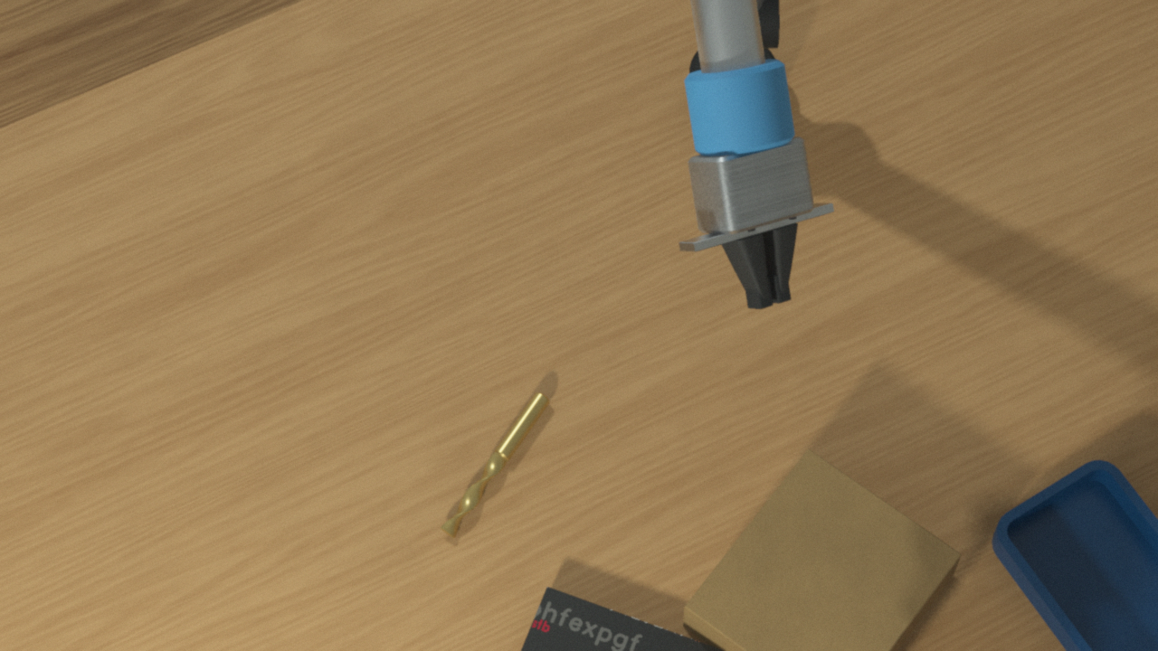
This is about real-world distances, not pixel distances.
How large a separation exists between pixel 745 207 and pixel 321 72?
1.681 feet

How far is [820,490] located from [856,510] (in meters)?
0.028

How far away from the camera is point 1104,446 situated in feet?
5.431

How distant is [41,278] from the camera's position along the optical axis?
5.684 ft

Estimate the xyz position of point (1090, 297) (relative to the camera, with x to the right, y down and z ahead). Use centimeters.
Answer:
(37.7, -2.1, 170.4)

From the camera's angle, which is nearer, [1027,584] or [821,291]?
[1027,584]

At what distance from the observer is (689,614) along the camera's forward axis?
1.572 meters

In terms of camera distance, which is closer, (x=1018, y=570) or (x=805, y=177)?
(x=805, y=177)

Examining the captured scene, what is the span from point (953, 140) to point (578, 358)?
336mm

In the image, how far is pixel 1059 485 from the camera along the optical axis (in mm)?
1617

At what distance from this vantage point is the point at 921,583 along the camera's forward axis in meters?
1.568

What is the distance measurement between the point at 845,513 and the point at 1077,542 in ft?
0.561

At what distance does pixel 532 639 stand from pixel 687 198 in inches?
14.48

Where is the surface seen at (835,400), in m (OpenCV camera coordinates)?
(0.186, 0.055, 1.675)

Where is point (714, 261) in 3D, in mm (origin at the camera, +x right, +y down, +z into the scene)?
(101, -48, 1724)

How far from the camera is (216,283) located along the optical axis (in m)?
1.727

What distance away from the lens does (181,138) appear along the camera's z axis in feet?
5.837

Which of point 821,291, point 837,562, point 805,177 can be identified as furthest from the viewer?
point 821,291

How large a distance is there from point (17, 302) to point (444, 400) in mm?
332

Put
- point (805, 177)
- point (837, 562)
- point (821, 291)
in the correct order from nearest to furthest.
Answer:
point (805, 177)
point (837, 562)
point (821, 291)

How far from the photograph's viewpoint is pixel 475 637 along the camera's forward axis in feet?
5.278

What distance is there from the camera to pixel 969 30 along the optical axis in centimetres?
180.1

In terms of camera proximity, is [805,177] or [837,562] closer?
[805,177]
